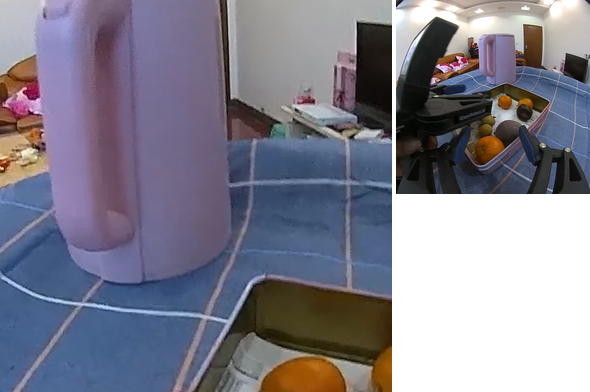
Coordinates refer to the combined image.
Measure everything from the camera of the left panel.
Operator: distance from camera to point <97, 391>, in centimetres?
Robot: 21.1 centimetres
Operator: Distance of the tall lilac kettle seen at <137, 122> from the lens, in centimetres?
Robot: 26.6 centimetres
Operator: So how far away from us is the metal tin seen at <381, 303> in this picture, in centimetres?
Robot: 20.2 centimetres
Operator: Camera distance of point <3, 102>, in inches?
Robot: 130.0 inches
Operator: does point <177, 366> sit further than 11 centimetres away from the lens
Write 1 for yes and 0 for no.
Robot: 1
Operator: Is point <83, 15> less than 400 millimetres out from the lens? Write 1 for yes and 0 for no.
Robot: 1
